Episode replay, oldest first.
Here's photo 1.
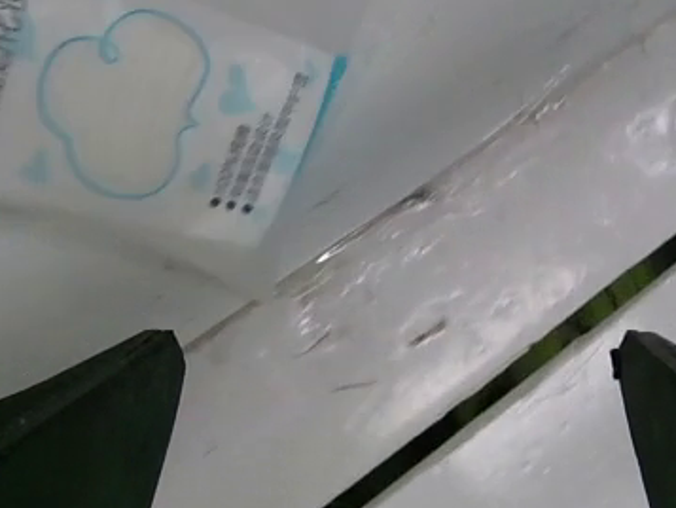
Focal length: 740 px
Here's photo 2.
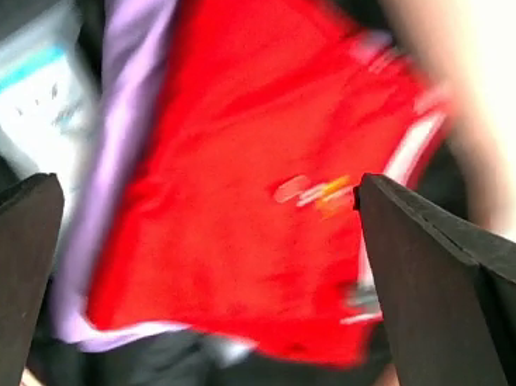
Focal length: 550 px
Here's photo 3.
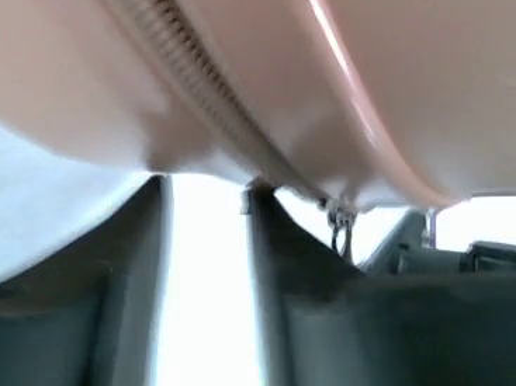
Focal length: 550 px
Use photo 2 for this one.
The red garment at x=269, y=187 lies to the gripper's right.
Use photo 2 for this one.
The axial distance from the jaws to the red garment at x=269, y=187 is 0.13 m.
